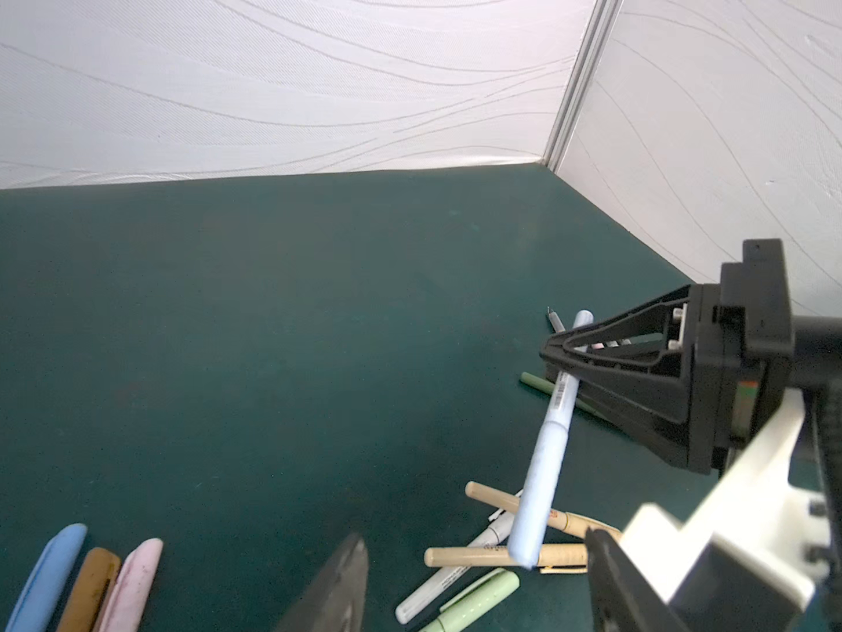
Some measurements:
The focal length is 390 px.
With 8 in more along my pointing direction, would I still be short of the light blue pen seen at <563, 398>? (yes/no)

no

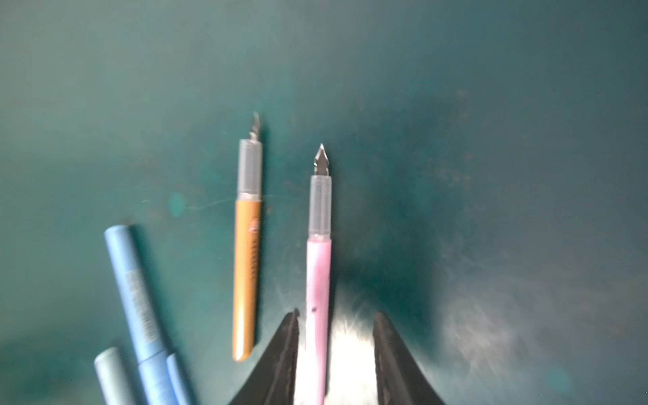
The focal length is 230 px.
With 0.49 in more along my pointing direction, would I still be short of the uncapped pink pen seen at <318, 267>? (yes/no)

yes

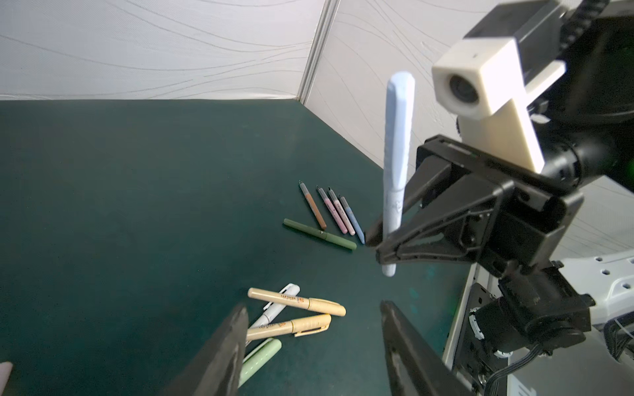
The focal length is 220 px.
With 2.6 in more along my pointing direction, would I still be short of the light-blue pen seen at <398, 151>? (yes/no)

no

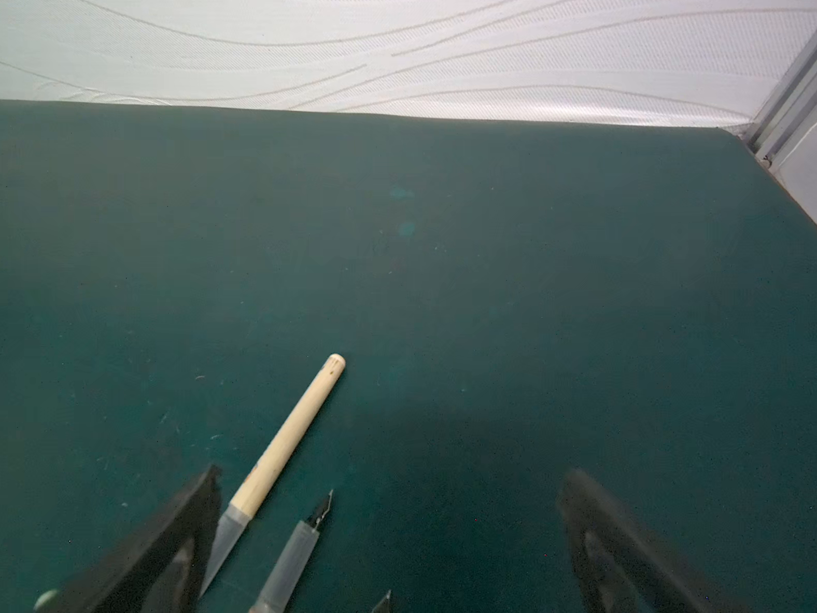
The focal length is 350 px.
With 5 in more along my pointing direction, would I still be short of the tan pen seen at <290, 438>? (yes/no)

no

